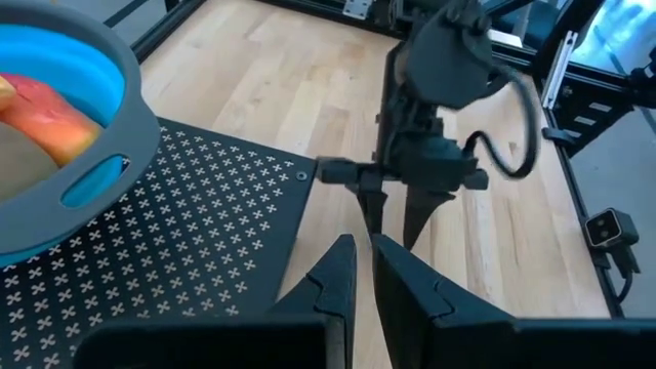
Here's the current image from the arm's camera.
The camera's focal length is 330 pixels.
The arm brings its fingertips to the blue bowl at pixel (59,49) by translating the gripper 20 cm to the left, 7 cm up and 15 cm forward.
The arm brings its fingertips to the fruit at pixel (39,113) by translating the gripper 19 cm to the left, 3 cm up and 10 cm forward.
